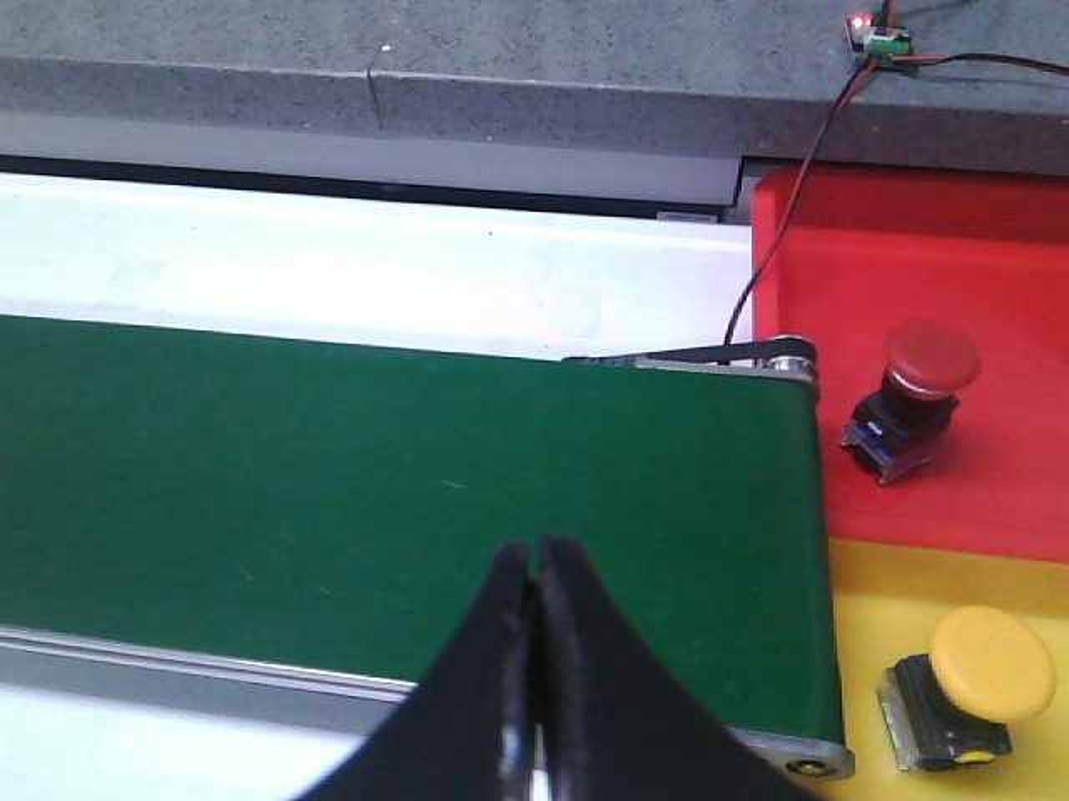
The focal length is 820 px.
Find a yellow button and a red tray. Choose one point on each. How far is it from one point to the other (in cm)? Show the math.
Yellow button: pixel (993, 666), depth ≈ 26.3 cm
Red tray: pixel (886, 249), depth ≈ 49.0 cm
Gap across the image ≈ 18.1 cm
Depth gap = 49.0 - 26.3 = 22.7 cm
Distance = √(gap across the image² + depth gap²) = √(18.1² + 22.7²) = 29.0 cm
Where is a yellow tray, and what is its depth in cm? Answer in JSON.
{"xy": [896, 591], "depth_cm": 35.2}
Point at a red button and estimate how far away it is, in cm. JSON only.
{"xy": [932, 357], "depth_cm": 34.0}
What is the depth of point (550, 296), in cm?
48.3
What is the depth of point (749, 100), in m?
0.44
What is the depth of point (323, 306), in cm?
48.7
